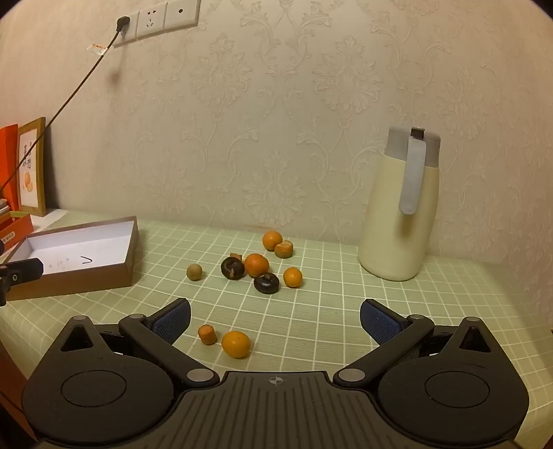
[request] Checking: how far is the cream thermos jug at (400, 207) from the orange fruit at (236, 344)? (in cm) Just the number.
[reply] 28.3
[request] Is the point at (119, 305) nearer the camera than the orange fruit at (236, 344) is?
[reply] no
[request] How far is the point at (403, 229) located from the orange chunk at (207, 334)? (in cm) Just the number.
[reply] 33.0
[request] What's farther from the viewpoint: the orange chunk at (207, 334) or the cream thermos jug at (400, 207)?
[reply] cream thermos jug
